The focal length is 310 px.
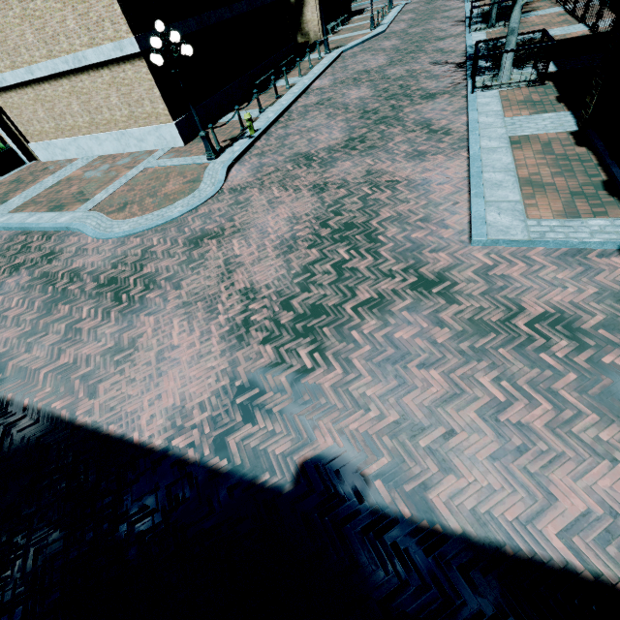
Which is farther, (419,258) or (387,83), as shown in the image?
(387,83)

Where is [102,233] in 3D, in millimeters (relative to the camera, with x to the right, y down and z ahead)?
(-5991, -2192, 8938)

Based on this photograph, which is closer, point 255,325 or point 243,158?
point 255,325

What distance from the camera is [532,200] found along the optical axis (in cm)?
598

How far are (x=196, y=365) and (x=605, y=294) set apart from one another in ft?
20.3

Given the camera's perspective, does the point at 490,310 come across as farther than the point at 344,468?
Yes

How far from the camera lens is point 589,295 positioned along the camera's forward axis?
445 centimetres

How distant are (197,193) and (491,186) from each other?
7997 millimetres

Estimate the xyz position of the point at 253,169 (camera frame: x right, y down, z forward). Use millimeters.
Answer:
(-1850, -4600, 10117)

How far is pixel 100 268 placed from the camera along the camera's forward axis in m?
7.74

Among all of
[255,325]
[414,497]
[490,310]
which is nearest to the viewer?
[414,497]

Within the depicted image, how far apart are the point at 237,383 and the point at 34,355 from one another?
14.7 feet

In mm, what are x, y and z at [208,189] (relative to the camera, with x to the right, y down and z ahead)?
(-3141, -3742, 9617)

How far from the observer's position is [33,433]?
4.77m

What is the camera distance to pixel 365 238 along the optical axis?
6.40m

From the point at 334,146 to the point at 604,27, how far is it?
1285 centimetres

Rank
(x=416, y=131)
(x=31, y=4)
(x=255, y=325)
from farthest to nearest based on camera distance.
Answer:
(x=31, y=4) → (x=416, y=131) → (x=255, y=325)

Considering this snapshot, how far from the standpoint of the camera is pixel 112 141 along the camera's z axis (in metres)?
13.9

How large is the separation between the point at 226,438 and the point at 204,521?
918mm

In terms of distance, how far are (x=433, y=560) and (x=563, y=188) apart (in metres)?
6.79

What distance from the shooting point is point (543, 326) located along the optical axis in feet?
14.0

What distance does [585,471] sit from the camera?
10.2ft

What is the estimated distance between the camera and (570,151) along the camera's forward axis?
6.86 m
